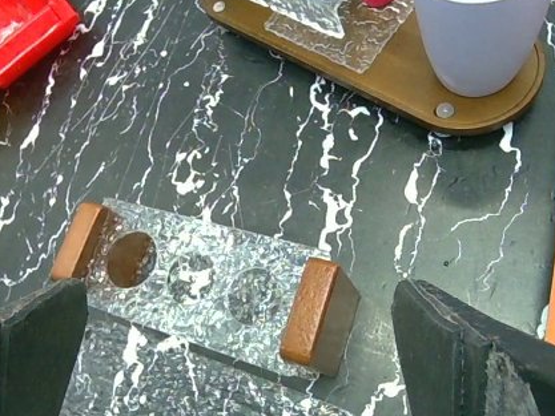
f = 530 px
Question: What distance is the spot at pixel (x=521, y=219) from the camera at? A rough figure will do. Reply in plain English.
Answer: From the look of it, the spot at pixel (x=521, y=219) is 34 centimeters from the camera.

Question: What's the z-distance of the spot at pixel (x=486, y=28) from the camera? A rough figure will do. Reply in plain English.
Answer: The spot at pixel (x=486, y=28) has a depth from the camera of 28 centimeters.

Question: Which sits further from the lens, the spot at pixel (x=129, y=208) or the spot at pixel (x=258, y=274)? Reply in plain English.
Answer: Depth comparison of the spot at pixel (x=258, y=274) and the spot at pixel (x=129, y=208): the farther is the spot at pixel (x=129, y=208).

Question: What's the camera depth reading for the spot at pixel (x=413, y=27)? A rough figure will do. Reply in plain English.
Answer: From the lens, the spot at pixel (x=413, y=27) is about 39 centimeters away.

